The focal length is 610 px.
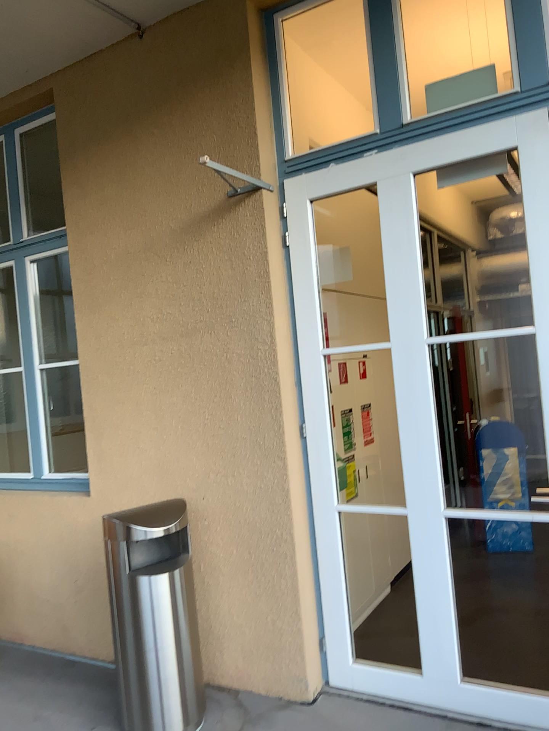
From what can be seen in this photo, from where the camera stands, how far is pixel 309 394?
3.03 metres

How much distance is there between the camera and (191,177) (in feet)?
10.6

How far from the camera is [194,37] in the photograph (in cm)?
319

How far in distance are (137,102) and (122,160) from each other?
1.05ft

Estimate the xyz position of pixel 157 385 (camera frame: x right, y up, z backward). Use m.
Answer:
(-0.64, -0.16, -3.38)

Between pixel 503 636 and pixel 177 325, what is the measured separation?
255 centimetres

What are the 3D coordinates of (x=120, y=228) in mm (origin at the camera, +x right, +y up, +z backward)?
(-876, 740, -3480)

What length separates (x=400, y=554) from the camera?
4.25 metres

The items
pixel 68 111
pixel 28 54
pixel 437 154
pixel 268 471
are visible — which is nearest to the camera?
pixel 437 154

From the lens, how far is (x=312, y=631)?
9.91 feet

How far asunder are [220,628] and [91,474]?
1.18 metres

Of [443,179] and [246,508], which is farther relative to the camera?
[246,508]

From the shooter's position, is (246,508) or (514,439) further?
(514,439)

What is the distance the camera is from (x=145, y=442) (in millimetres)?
3428

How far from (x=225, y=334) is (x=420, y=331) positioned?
979mm

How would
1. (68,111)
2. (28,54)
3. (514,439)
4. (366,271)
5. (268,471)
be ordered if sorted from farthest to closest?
(514,439), (366,271), (68,111), (28,54), (268,471)

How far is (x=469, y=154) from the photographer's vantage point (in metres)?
2.64

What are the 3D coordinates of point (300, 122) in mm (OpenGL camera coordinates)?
(179, 1561, -4039)

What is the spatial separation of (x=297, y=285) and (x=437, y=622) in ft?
5.63

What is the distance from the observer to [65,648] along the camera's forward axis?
149 inches

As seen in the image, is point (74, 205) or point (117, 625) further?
point (74, 205)

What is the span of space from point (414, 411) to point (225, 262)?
47.4 inches

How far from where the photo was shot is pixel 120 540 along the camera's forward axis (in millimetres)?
2822
